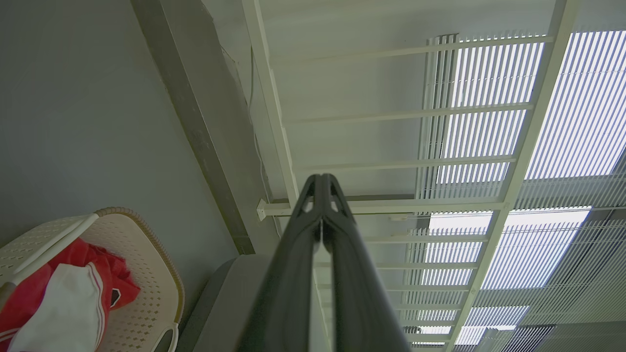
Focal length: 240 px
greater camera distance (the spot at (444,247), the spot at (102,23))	spot at (444,247)
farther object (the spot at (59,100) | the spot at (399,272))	spot at (399,272)
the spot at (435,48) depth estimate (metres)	0.769
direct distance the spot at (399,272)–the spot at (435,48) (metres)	1.037
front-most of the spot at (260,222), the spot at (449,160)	spot at (449,160)
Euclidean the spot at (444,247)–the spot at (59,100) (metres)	1.375
